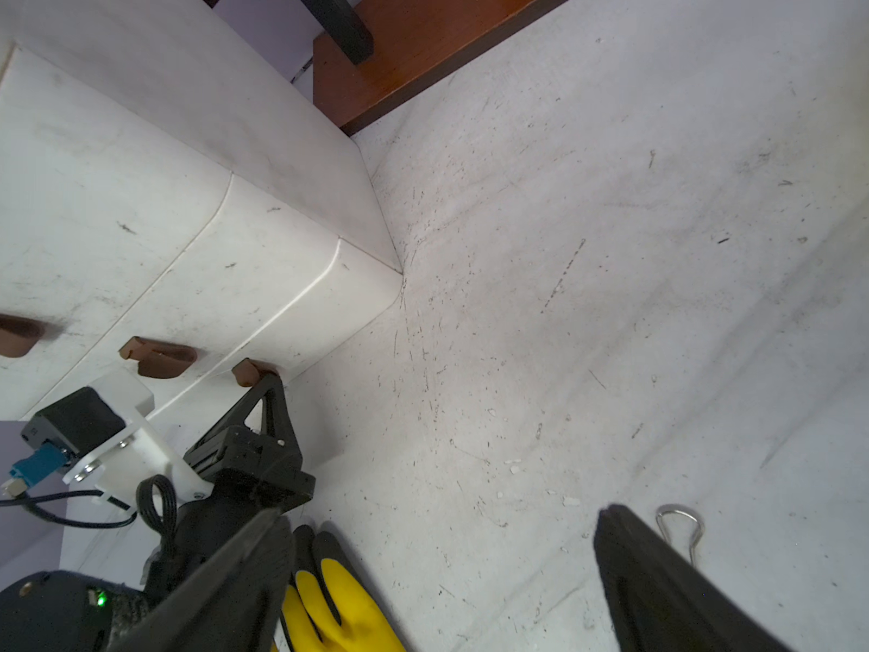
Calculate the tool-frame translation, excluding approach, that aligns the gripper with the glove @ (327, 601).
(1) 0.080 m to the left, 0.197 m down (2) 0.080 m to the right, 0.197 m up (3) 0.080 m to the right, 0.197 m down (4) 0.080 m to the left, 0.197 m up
1
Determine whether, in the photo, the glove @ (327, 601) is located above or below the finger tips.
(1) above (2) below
2
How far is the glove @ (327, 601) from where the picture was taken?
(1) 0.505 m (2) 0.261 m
2
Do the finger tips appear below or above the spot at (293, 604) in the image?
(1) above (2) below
1
